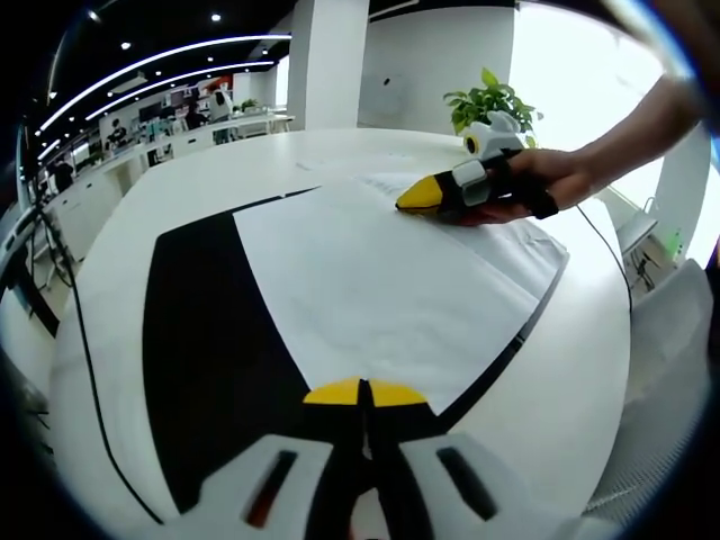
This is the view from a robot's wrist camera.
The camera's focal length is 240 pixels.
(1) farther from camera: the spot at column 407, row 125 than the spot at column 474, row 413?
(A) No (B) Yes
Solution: (B) Yes
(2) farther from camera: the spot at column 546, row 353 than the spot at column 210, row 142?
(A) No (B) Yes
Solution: (A) No
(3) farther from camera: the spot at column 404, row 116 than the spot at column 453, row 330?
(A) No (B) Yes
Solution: (B) Yes
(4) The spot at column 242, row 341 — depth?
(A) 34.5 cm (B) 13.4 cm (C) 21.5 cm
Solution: (B) 13.4 cm
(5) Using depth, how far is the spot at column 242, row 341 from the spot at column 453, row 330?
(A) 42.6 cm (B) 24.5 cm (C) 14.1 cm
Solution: (C) 14.1 cm
